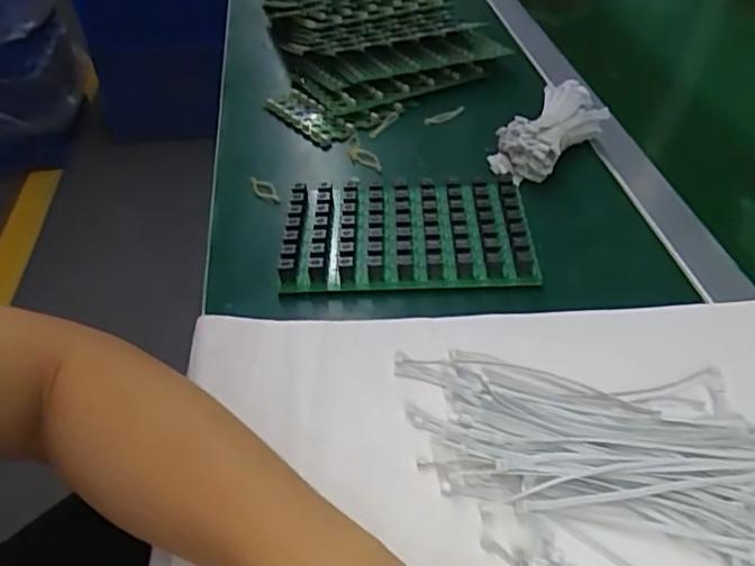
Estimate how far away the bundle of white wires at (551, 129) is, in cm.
55.0
